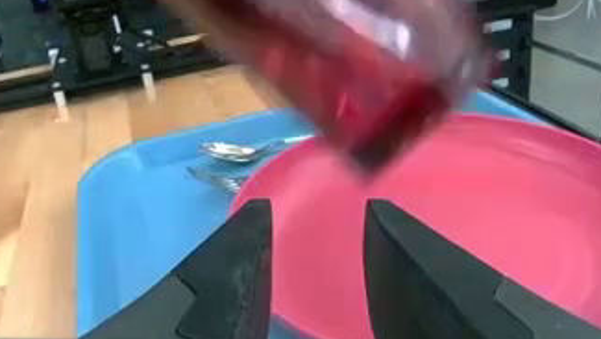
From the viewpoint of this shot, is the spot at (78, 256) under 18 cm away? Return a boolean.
False
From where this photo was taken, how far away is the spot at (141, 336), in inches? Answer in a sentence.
The spot at (141, 336) is at a depth of 2.4 in.
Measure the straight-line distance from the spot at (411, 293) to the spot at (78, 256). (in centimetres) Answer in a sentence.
The estimated distance from the spot at (78, 256) to the spot at (411, 293) is 34.9 cm.
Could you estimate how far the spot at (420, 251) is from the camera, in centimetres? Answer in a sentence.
The z-distance from the camera to the spot at (420, 251) is 8.3 cm.
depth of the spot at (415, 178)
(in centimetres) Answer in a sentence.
The spot at (415, 178) is at a depth of 44.4 cm.
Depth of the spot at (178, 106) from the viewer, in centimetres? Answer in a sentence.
Along the camera's viewing axis, the spot at (178, 106) is 67.3 cm out.
